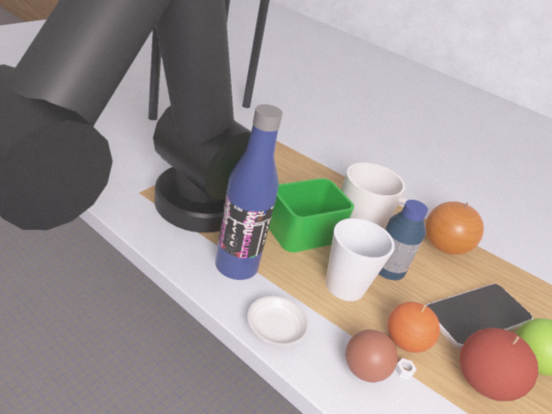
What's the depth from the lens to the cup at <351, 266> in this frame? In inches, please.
24.7
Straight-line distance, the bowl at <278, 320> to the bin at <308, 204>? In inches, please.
9.3
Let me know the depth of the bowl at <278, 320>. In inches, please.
24.2
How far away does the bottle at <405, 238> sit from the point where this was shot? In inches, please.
26.7
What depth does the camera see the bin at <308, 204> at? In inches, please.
31.4
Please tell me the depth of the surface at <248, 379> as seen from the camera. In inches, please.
55.7
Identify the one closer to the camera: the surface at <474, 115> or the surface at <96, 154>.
surface at <96, 154>
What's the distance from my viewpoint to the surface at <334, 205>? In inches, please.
30.5
